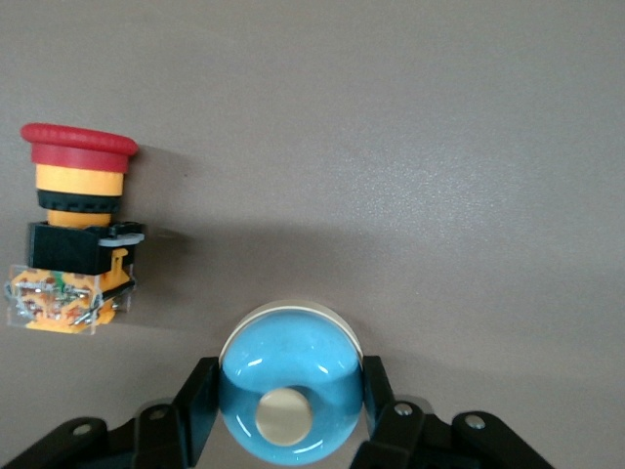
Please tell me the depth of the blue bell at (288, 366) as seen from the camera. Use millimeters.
134mm
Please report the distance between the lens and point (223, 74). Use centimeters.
16.4cm
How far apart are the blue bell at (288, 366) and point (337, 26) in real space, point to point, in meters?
0.141m
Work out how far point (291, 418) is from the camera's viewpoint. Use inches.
5.0in
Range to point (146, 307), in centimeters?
16.8cm
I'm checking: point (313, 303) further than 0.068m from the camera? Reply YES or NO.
YES
